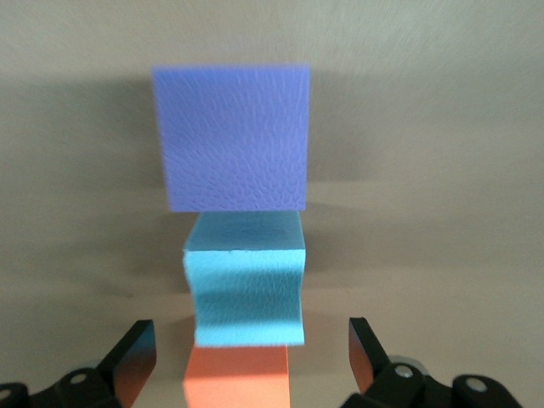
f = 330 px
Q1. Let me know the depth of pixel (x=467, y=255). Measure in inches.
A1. 8.9 inches

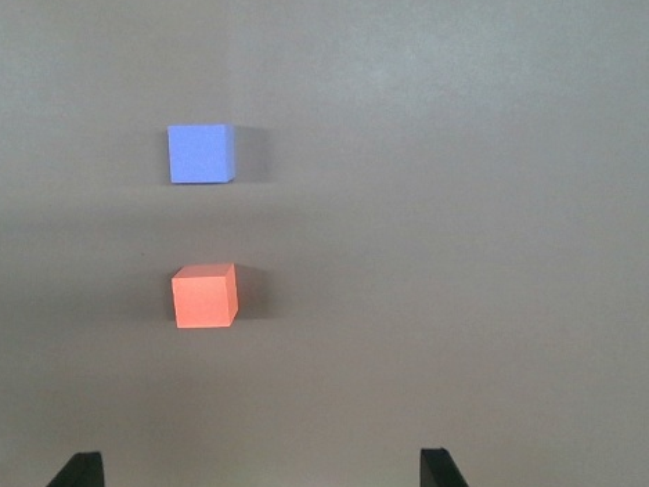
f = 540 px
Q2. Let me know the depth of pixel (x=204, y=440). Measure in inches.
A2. 27.9 inches

